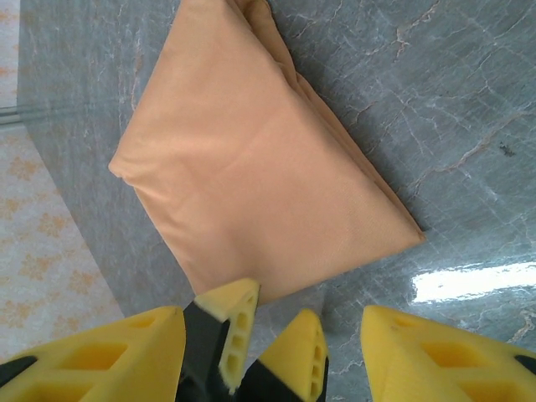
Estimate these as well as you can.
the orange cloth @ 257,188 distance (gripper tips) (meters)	0.15
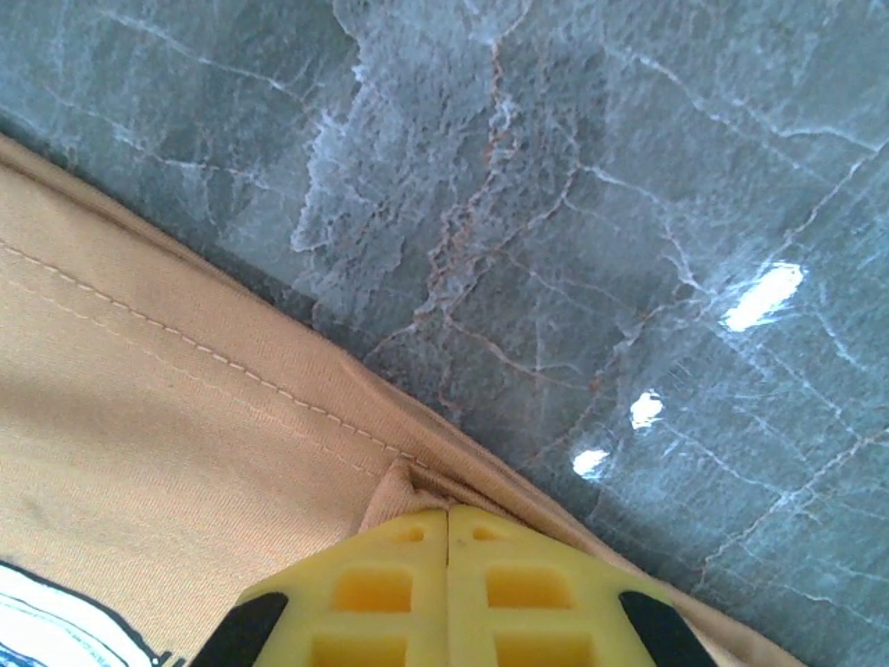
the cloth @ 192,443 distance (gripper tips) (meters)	0.05
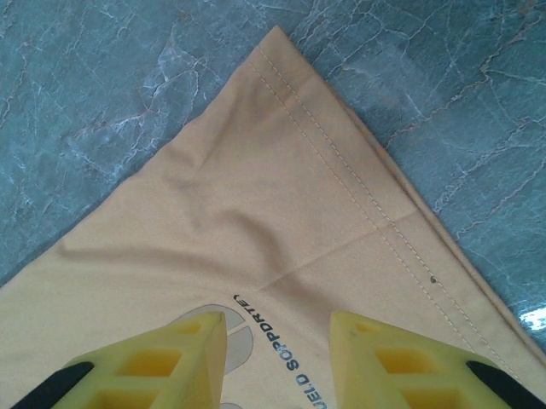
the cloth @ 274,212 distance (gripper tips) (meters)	0.06
